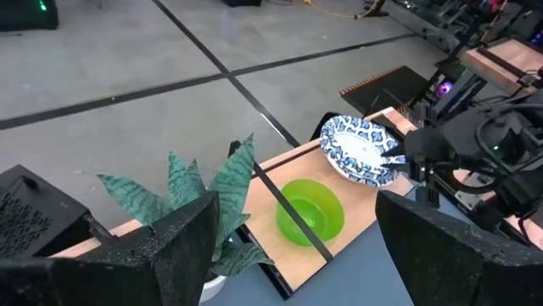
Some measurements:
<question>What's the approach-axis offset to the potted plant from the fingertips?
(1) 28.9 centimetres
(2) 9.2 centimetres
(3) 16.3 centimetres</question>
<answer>3</answer>
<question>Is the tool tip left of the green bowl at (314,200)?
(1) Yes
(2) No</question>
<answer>1</answer>
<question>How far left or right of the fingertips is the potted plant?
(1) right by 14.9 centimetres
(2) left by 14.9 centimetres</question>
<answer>2</answer>
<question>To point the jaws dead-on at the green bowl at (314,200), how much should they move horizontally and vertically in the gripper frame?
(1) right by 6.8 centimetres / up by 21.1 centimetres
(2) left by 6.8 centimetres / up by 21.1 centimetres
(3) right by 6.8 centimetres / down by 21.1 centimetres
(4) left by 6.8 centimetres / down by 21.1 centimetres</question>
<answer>3</answer>
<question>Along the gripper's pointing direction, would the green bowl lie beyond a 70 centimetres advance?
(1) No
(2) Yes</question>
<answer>1</answer>
